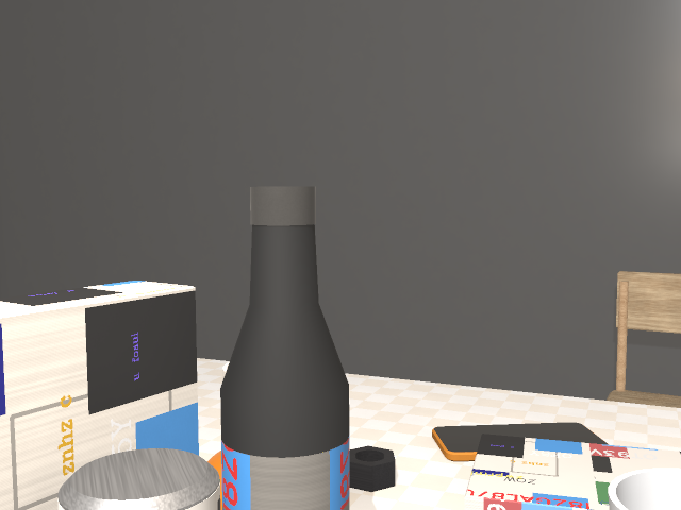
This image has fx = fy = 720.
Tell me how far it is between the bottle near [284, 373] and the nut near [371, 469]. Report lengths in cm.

Somewhere around 26.5 cm.

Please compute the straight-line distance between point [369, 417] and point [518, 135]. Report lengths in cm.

Just about 204.2 cm.

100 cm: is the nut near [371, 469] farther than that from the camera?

No

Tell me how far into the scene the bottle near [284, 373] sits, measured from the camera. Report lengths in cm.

It's about 31.0 cm away.

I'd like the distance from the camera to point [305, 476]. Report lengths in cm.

About 31.2 cm.

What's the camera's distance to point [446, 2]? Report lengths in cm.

That's 266.5 cm.

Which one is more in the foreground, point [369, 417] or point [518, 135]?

The closer one is point [369, 417].

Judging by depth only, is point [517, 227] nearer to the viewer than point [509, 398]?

No

